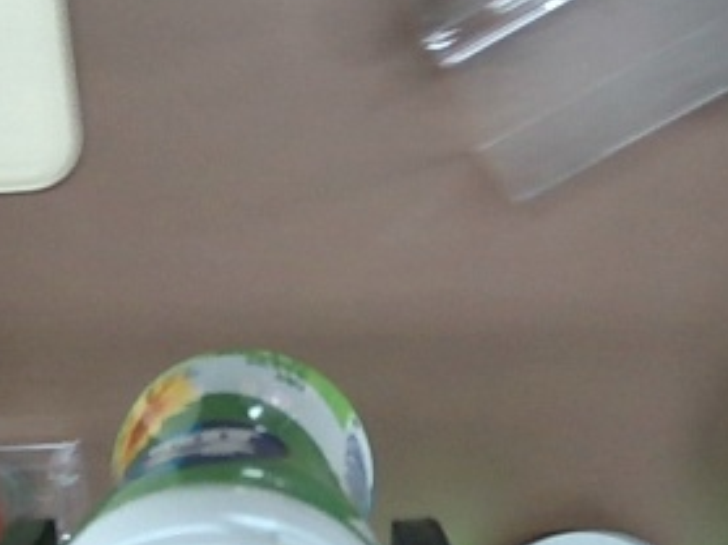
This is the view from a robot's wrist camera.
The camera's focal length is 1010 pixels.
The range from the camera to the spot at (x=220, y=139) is 626 mm.
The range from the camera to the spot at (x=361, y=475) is 200 mm.
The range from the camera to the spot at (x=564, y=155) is 633 mm.
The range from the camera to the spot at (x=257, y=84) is 617 mm.
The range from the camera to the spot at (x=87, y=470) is 684 mm.
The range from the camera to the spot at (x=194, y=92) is 618 mm.
